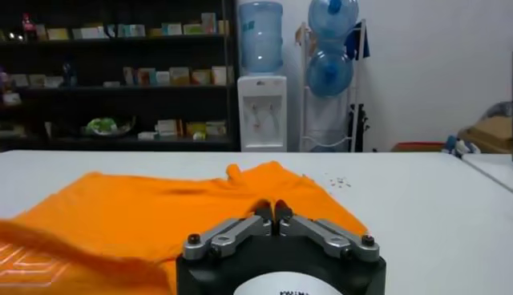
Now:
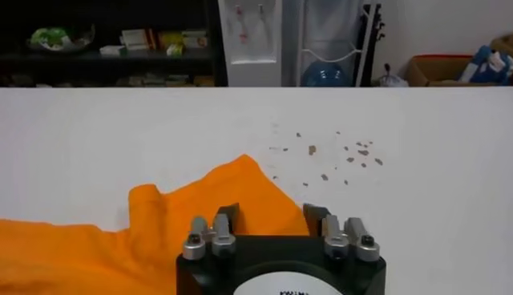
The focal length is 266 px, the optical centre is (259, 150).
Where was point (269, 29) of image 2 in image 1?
[277, 121]
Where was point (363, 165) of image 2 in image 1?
[339, 187]
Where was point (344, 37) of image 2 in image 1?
[337, 128]
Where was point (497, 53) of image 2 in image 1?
[461, 141]
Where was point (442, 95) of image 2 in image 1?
[389, 156]
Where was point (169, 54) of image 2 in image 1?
[195, 138]
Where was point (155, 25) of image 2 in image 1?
[184, 117]
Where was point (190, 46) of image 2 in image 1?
[211, 133]
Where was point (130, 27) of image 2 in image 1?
[164, 118]
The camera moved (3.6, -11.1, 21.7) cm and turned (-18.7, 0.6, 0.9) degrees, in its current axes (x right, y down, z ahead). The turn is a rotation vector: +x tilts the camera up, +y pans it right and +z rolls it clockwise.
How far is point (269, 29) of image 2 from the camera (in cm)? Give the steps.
Same point in image 1: (277, 121)
Lens distortion: small
Without the rotation = (277, 121) rotated by (18.7, -0.6, -0.9) degrees = (275, 26)
Disparity in x = 275 - 269 = 6 px, too small to triangulate
Estimated depth ≈ 127.4 cm
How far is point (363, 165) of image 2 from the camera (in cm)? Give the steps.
Same point in image 1: (339, 187)
Lens distortion: small
Without the rotation = (339, 187) rotated by (18.7, -0.6, -0.9) degrees = (337, 98)
Disparity in y = 98 - 165 = -67 px
Pixels from centre = 98 - 150 = -52 px
Depth = (focal length × move down - pixels from centre × move ahead) / disparity = (266 × (-11.1) - (-52) × 21.7) / (-67) = (-2952.6 - (-1128.4)) / (-67) = -1824.2 / (-67) = 27.2 cm
